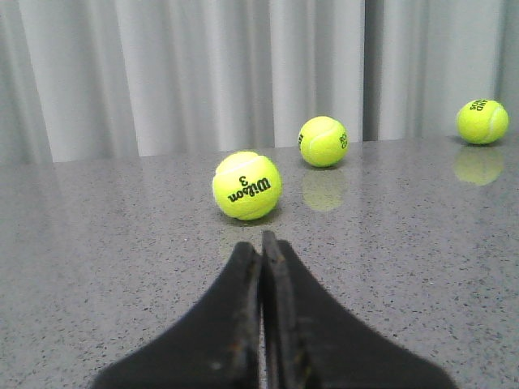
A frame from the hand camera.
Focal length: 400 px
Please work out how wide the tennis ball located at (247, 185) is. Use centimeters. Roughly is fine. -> 7 cm
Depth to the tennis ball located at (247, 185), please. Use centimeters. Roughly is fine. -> 36 cm
